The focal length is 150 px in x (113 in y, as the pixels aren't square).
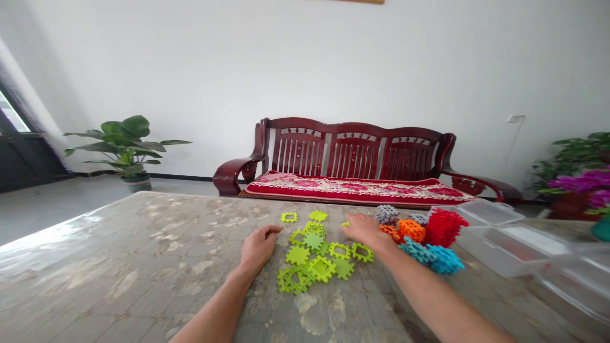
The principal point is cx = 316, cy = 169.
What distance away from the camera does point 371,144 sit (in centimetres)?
134.1

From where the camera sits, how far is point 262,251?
0.313m

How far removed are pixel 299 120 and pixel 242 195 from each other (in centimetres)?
88.8

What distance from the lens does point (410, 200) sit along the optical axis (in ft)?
3.154

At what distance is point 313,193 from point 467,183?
47.56 inches

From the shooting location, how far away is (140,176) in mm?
1408

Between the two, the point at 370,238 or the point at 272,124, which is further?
the point at 272,124

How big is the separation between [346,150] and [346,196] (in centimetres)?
62.3

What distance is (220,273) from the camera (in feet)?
1.030

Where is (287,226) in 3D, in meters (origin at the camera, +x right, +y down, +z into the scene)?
(-0.091, 0.236, 0.468)

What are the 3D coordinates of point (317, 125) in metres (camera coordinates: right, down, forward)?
(0.009, -0.500, 1.277)

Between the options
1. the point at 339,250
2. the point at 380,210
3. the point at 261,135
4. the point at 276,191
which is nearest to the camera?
the point at 339,250

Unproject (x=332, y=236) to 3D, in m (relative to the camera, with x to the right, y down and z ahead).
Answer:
(0.047, 0.264, 0.442)

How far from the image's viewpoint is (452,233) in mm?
387

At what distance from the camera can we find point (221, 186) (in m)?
0.859

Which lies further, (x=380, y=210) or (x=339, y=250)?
(x=380, y=210)

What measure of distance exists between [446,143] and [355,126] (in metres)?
0.842

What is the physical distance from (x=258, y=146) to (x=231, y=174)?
552 millimetres

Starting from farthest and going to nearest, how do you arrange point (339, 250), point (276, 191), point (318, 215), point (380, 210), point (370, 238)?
point (276, 191) → point (318, 215) → point (380, 210) → point (339, 250) → point (370, 238)

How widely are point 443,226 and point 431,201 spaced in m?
0.732

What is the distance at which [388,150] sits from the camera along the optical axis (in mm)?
1361

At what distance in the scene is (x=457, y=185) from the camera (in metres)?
1.231

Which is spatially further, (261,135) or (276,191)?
(261,135)
